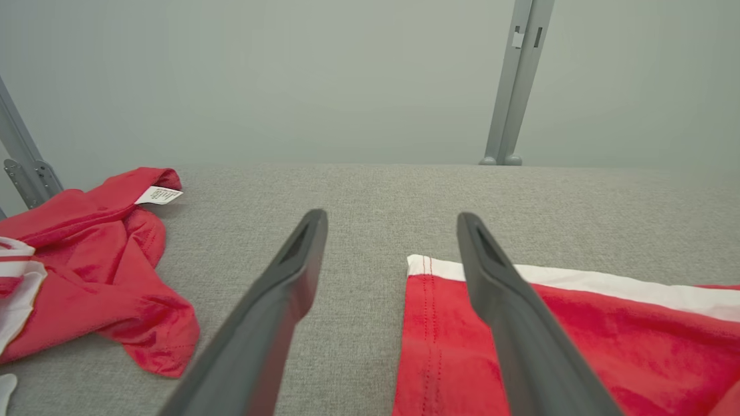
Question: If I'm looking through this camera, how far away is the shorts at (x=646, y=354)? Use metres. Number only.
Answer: 0.164

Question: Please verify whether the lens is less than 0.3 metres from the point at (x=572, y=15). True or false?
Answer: false

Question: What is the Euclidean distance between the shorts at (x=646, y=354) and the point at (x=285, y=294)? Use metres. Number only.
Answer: 0.199

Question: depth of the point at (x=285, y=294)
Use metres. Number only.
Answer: 0.073

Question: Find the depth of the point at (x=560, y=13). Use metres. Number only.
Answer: 0.538

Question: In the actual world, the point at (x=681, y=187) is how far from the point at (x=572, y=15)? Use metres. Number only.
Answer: 0.366

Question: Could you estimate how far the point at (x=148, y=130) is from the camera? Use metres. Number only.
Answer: 0.639

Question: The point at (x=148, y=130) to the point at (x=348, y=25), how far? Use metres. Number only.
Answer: 0.435

